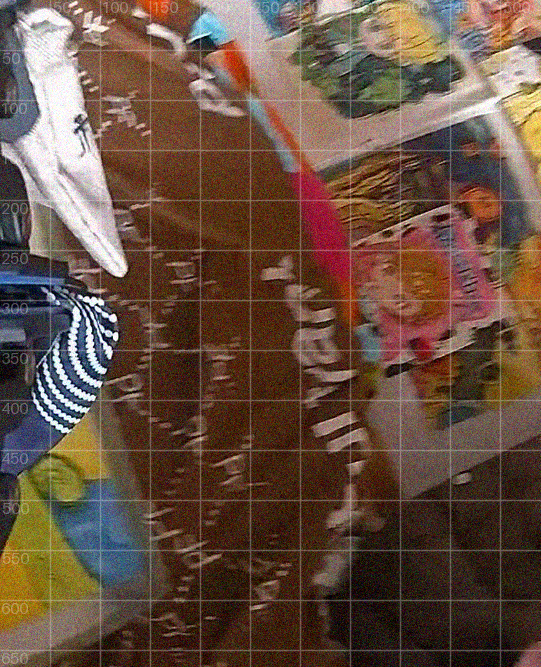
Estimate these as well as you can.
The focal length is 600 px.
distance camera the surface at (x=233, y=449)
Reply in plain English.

The distance between the lens and the surface at (x=233, y=449) is 0.486 m.

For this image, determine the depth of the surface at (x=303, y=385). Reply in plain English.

Looking through the camera, the surface at (x=303, y=385) is about 0.579 m away.

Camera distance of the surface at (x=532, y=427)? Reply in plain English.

The surface at (x=532, y=427) sits 1.034 m from the camera.

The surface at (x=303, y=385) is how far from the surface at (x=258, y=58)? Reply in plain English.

The distance of the surface at (x=258, y=58) from the surface at (x=303, y=385) is about 0.850 m.

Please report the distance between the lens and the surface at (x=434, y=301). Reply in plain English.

In this image, the depth of the surface at (x=434, y=301) is roughly 1.066 m.

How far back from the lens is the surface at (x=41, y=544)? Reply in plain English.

The surface at (x=41, y=544) has a depth from the camera of 0.298 m.

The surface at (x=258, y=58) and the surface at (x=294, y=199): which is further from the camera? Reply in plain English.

Between the surface at (x=258, y=58) and the surface at (x=294, y=199), the one lying at greater depth is the surface at (x=258, y=58).

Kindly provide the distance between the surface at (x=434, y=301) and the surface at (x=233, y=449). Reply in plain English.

The distance separating the surface at (x=434, y=301) and the surface at (x=233, y=449) is roughly 0.685 m.

